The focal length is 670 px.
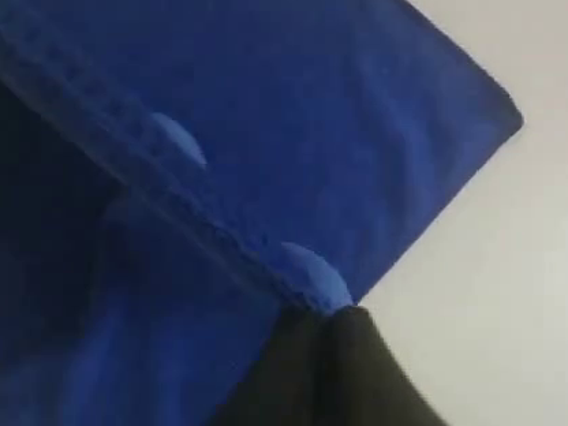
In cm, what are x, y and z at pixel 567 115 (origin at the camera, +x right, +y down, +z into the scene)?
(16.4, -5.6, 38.1)

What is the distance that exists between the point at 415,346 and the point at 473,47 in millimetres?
172

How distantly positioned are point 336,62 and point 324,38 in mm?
15

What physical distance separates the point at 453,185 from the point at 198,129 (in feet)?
0.462

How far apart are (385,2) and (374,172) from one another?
0.326 feet

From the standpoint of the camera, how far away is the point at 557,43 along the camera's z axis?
0.387 metres

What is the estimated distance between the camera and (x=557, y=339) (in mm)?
360

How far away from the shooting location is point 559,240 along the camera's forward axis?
36.8 centimetres

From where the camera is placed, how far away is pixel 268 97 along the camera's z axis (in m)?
0.355

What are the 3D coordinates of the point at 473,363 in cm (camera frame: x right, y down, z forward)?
(9.9, 7.9, 35.1)

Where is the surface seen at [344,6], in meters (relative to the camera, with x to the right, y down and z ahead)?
(0.034, -0.115, 0.369)

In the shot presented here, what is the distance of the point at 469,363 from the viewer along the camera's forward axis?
0.351 metres

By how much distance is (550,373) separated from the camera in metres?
0.356

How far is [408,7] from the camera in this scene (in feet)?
1.231

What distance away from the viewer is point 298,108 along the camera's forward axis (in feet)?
1.168

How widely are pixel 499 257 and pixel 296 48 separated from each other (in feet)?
0.518

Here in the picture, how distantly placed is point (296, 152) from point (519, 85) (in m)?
0.138

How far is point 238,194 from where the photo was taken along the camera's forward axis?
34.4 centimetres
